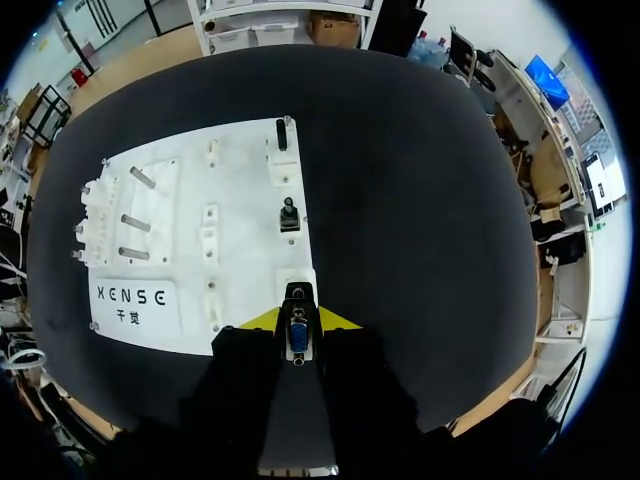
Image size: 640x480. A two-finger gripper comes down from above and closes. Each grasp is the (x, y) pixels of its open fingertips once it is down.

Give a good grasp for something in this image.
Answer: [[202, 150], [228, 154]]

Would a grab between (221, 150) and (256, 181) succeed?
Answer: No

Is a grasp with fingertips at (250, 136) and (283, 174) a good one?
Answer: No

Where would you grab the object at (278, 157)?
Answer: [[261, 149], [302, 145]]

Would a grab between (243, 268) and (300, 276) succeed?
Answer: No

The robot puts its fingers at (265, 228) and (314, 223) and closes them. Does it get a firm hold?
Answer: Yes

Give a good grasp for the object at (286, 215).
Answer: [[269, 221], [313, 221]]

